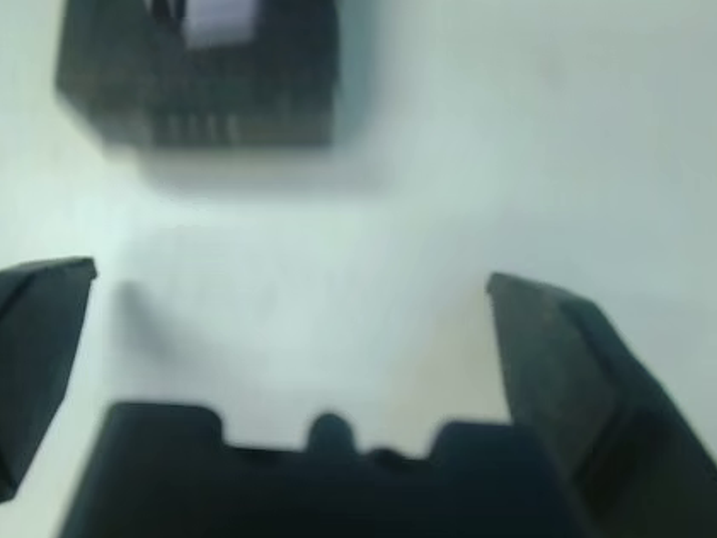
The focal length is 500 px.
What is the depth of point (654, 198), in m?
0.110
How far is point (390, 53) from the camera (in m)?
0.124
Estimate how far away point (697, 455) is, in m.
0.064
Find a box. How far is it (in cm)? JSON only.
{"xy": [201, 80], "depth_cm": 10.8}
